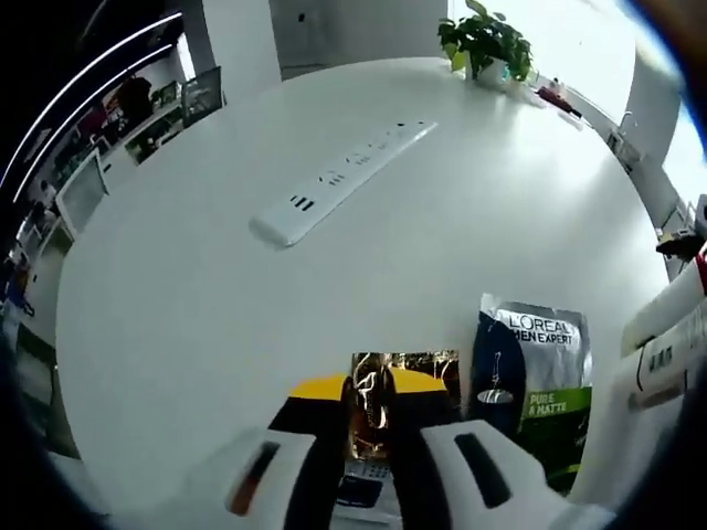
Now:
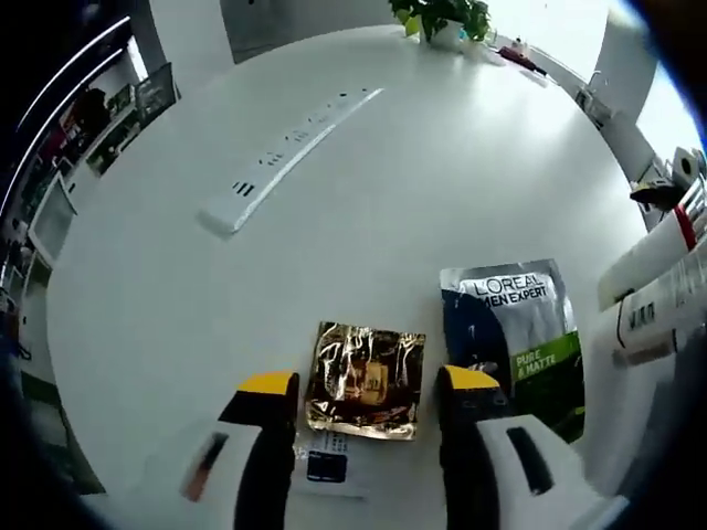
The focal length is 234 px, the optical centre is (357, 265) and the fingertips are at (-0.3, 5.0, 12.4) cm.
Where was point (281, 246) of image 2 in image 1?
[338, 267]
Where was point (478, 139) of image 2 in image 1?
[519, 179]
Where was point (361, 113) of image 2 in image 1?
[419, 146]
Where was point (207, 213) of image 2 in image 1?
[261, 223]
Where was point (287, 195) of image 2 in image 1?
[348, 218]
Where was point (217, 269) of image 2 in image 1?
[268, 280]
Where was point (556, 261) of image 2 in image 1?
[586, 316]
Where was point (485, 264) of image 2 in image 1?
[523, 301]
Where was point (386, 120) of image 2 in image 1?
[437, 155]
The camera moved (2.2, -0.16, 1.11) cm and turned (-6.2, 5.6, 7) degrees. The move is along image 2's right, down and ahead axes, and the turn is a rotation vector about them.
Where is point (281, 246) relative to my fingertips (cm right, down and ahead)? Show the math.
Same point in image 1: (338, 267)
Lens distortion: too large to triangulate
Depth ≈ 15.8 cm
Right of the camera ≈ -5.4 cm
Down from the camera ≈ -1.3 cm
From the fingertips = (right, down, depth) − fingertips = (-5.4, -1.3, 15.8) − (-0.3, 5.0, 12.4) = (-5.1, -6.3, 3.4) cm
Is that point where the fingertips would close? no
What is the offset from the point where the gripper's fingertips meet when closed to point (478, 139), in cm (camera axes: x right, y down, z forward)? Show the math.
Same point in image 1: (519, 179)
Lens distortion: too large to triangulate
Depth ≈ 21.3 cm
Right of the camera ≈ 13.8 cm
Down from the camera ≈ -14.4 cm
From the fingertips = (right, down, depth) − fingertips = (13.8, -14.4, 21.3) − (-0.3, 5.0, 12.4) = (14.1, -19.4, 8.9) cm
Is that point where the fingertips would close? no
